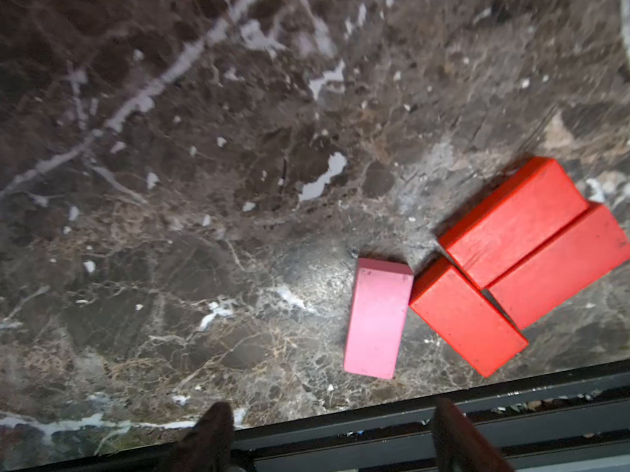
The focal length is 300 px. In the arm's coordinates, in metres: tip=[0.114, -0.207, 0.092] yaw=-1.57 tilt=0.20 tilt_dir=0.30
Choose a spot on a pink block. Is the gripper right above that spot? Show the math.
Pink block: at (378, 319)
Where the gripper would land: (338, 299)
Gap right in the picture ~ 0.022 m
Gap up in the picture ~ -0.003 m
Picture right, in the arm's axes = (cos(yaw), sin(yaw)) = (cos(-1.57), sin(-1.57)) = (0.001, -1.000)
Picture up, in the arm's axes = (-sin(yaw), cos(yaw)) = (1.000, 0.001)
Move = gap right * picture right + gap up * picture up = 0.022 * (0.001, -1.000) + (-0.003) * (1.000, 0.001) = (-0.003, -0.022) m
New position = tip + move = (0.114, -0.207) + (-0.003, -0.022) = (0.111, -0.229) m
Length of the move = sqrt((-0.003)**2 + (-0.022)**2) = 0.022 m
Lined up (within 0.02 m)? 0.022 >= 0.02, so no
